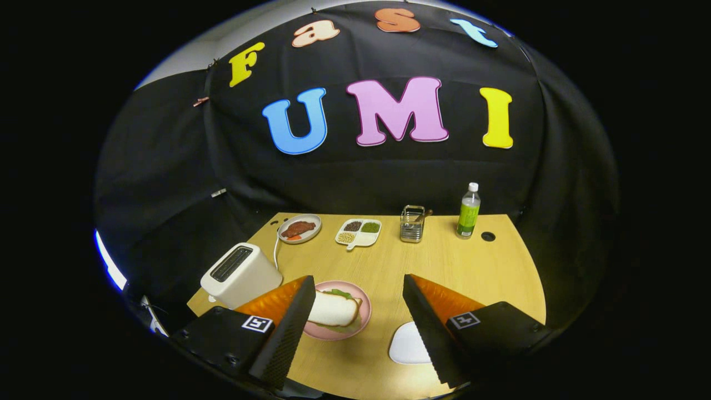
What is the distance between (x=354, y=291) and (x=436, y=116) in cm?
69.7

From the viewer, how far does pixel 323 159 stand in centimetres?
74.7

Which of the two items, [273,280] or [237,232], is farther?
[237,232]

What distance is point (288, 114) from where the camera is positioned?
645mm

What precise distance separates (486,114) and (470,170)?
0.281 m

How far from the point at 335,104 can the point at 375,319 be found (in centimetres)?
80.4

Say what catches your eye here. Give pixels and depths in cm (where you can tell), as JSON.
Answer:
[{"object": "wire holder", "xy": [412, 224]}, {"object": "white toaster", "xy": [240, 275], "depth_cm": 34.8}, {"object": "small plate", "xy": [300, 229], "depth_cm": 76.1}, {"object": "divided dish", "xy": [357, 232], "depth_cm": 68.3}, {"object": "upright bottle", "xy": [468, 211], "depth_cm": 49.2}, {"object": "white tray", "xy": [404, 345]}]

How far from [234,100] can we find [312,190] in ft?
2.487

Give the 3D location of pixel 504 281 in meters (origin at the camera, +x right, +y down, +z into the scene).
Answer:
(0.392, 0.232, 0.338)

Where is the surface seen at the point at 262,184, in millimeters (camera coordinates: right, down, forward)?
(-551, -149, 908)

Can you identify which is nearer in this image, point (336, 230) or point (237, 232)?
point (336, 230)

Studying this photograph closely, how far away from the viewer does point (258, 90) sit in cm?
58.7

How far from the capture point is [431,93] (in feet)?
1.606

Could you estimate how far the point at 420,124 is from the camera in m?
0.572

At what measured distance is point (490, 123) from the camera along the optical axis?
48.7 centimetres

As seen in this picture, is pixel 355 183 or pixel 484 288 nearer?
pixel 484 288

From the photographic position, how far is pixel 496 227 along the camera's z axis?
55.8 cm

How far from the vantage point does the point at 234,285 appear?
0.320m
